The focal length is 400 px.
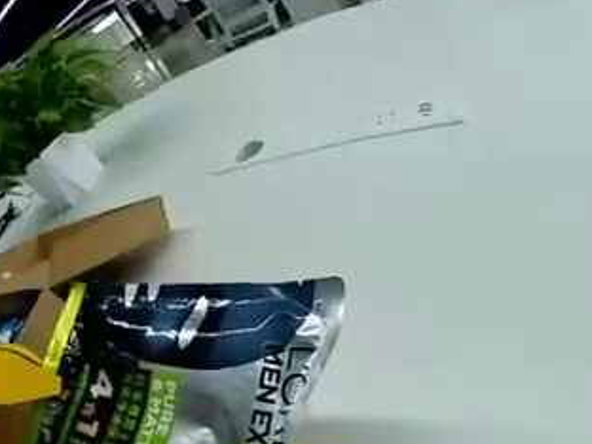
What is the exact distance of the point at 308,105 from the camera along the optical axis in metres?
0.506

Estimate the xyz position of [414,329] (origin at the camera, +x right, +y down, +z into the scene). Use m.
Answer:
(0.069, 0.061, 0.218)

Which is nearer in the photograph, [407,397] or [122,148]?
[407,397]

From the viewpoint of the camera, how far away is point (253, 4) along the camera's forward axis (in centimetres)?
290.6

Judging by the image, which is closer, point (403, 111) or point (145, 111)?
point (403, 111)

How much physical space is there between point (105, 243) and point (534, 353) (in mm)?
335

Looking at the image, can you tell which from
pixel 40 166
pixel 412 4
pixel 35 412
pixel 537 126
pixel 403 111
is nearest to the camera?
pixel 35 412

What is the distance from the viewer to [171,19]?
16.713ft

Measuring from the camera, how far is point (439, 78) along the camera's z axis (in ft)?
1.371

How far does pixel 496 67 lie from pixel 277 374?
1.372 ft

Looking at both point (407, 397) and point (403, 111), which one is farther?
point (403, 111)

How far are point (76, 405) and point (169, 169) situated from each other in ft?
1.476

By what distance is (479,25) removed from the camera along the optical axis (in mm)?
495

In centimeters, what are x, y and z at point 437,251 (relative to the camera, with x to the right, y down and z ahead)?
(9.3, 1.8, 25.1)

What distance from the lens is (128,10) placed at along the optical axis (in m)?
4.978

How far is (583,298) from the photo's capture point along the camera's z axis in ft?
0.587

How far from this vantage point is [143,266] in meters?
0.405

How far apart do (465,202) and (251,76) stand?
565 mm

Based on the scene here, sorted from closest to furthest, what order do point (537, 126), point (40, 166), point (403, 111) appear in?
point (537, 126) → point (403, 111) → point (40, 166)

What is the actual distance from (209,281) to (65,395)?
17.9 centimetres

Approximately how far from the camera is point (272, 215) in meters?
0.362

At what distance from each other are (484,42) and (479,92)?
14.2cm

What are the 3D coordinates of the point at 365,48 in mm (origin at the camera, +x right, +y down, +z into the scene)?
(109, -277, 584)
